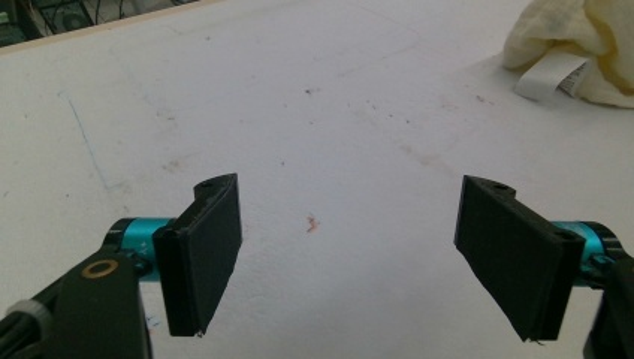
Input: Need depth of the cloth near column 576, row 45 from the camera. Report lengths in cm.
Output: 27.4
Input: what is distance of the spot at pixel column 549, row 135 to the camera
Report lengths in cm.
Output: 24.3
Input: Tell me how far into the scene the spot at pixel column 310, row 180 sits, measured from the camera. Report lengths in cm.
Output: 20.8
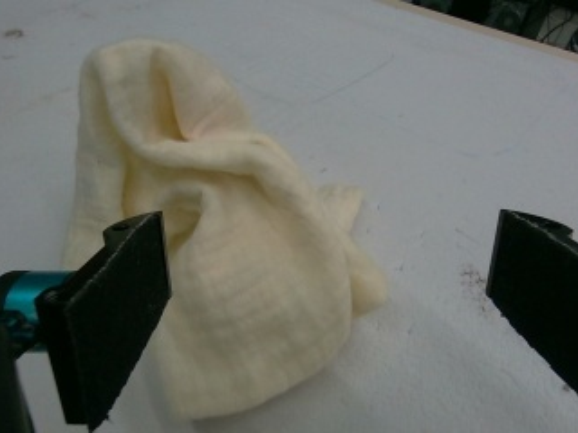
Input: Need depth of the cloth near column 214, row 237 from the camera. Report lengths in cm.
Output: 13.9
Input: what is distance of the spot at pixel column 367, row 87 to the camera
Report lengths in cm.
Output: 31.5
Input: Tell me how far into the scene the spot at pixel column 0, row 94 sits, measured from the camera. Report lengths in cm.
Output: 29.9
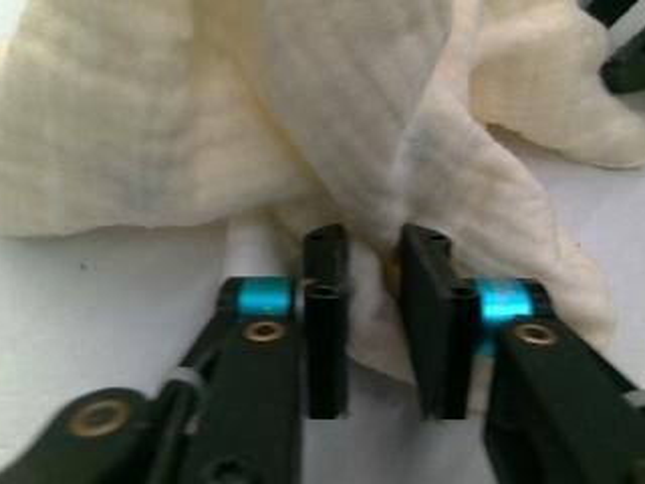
Input: Need depth of the spot at pixel column 39, row 226 from the camera. Report lengths in cm.
Output: 9.7
Input: what is distance of the cloth near column 208, row 122 to the camera
Report lengths in cm.
Output: 8.4
Input: Tell me how far into the scene the spot at pixel column 210, row 351 sits, measured from the camera. Report lengths in cm.
Output: 6.9
